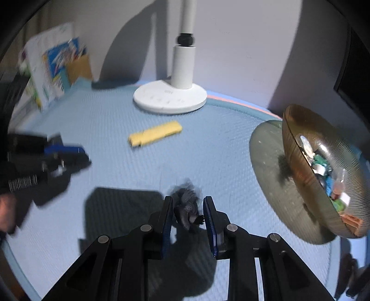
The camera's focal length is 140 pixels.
Q: Measured from the camera, is point (157,207) farther than the blue mat @ (116,130)?
A: No.
Q: distance from camera to point (109,174)? Roughly is fine.
A: Approx. 0.15 m.
Q: Which has the lower depth value, point (115,63) or point (262,123)?
A: Point (262,123).
Q: Let me know the depth of point (288,223). Roughly is fine.
A: Approx. 0.13 m.
